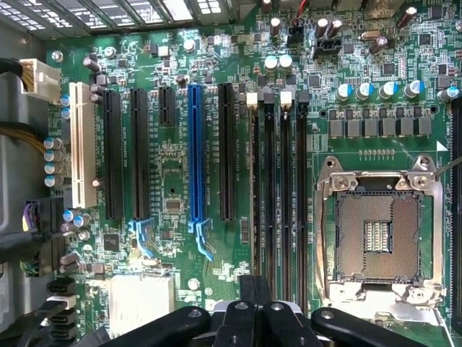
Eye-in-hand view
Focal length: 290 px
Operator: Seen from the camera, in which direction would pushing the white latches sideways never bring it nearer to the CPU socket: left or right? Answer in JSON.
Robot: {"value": "left"}
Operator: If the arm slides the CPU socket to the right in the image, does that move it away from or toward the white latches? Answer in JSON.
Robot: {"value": "away from"}
